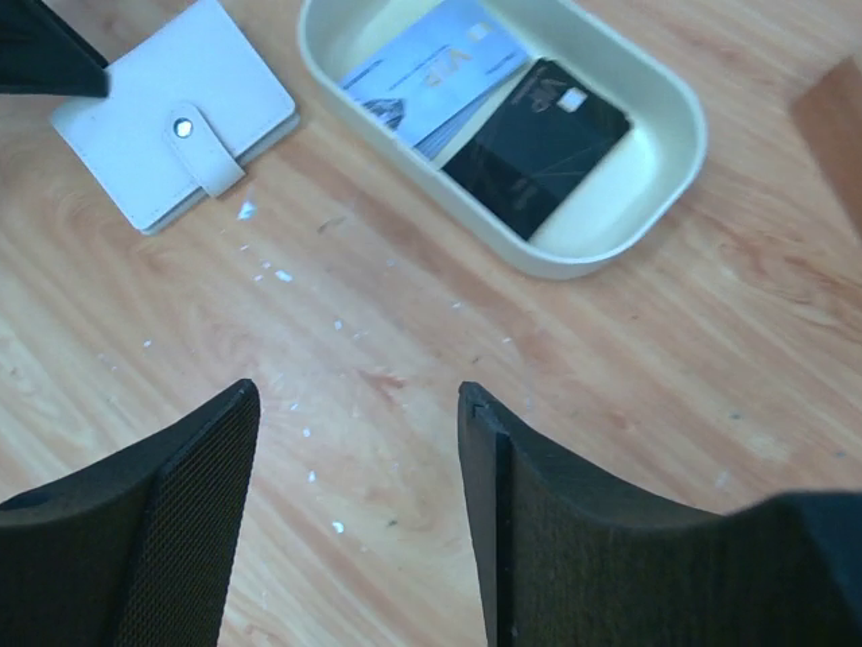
**Which way should the camera pan to push the card holder @ (194, 113) out of the frame as quickly as possible: right or left? Format: JSON**
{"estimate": "right"}

**Gripper's leading side when heading for the black card @ (555, 128), camera view: right or left? Format: JSON**
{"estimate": "right"}

